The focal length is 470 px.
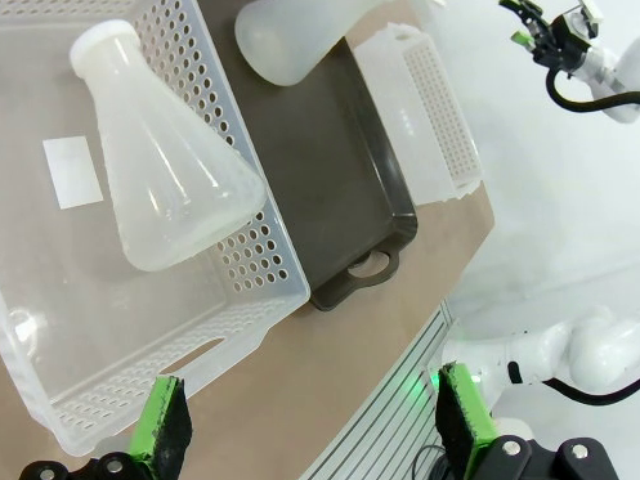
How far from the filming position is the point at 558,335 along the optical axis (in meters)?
0.864

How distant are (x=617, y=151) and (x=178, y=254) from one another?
154.7cm

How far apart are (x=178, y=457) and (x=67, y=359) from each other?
0.184 meters

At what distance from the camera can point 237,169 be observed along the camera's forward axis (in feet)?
0.967

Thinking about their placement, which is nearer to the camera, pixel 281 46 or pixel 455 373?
pixel 455 373

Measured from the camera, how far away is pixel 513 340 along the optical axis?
0.920 meters

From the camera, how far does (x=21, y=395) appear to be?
22.3 centimetres

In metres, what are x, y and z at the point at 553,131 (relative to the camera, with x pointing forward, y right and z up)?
(1.425, 0.796, 0.368)

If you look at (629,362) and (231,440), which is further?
(629,362)

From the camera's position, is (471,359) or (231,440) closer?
(231,440)

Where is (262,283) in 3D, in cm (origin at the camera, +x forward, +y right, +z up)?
(36.1, -4.5, -3.4)

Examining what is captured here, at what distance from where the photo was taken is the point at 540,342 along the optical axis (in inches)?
34.37

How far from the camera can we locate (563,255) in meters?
1.547

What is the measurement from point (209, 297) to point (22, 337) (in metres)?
0.156

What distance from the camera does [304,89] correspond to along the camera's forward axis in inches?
21.51

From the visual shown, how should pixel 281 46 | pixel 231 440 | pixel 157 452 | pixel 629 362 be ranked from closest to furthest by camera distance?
pixel 157 452, pixel 231 440, pixel 281 46, pixel 629 362

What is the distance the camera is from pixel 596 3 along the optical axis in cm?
118.5

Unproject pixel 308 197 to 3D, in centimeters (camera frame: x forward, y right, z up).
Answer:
(50.1, -1.2, 4.6)

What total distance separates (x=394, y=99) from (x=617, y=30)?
109.9cm

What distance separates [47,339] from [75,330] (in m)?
0.021

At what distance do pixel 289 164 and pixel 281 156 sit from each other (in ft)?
0.042

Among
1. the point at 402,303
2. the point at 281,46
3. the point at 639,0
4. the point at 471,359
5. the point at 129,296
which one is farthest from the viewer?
the point at 639,0

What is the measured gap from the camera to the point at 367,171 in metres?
0.619
